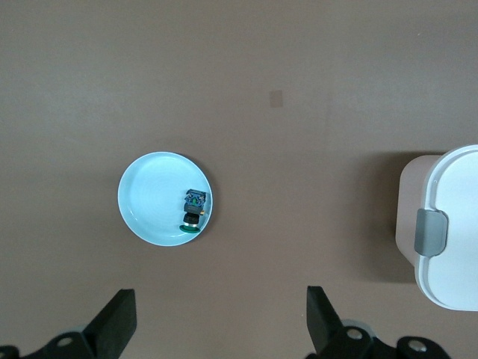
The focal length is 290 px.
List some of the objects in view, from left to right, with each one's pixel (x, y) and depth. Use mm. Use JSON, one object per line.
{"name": "light blue plate", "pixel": [152, 189], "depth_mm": 569}
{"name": "small toy figure", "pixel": [195, 200], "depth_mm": 541}
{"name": "white plastic container", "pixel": [437, 231], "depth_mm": 391}

